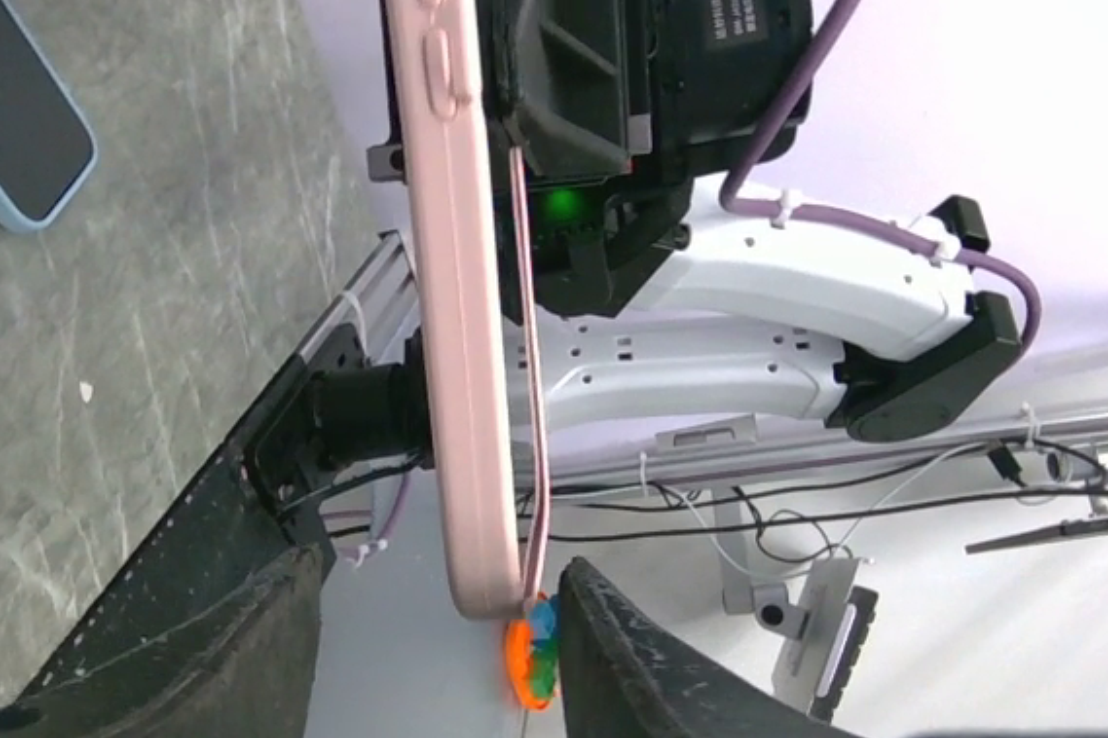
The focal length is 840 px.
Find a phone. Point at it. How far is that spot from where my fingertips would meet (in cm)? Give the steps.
Where the fingertips would meet: pixel (438, 567), depth ~ 14.9 cm
Phone: pixel (448, 123), depth ~ 11.6 cm
Ahead = object depth - fingertip depth = 11.6 - 14.9 = -3.3 cm
Right of the fingertips ~ 0.3 cm
Down from the fingertips ~ -6.5 cm
Straight-line distance = sqrt(ahead**2 + right**2 + down**2) = sqrt((-3.3)**2 + 0.3**2 + (-6.5)**2) = 7.3 cm
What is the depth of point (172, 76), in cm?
47.3
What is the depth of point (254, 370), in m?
0.514
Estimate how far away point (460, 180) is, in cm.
11.9
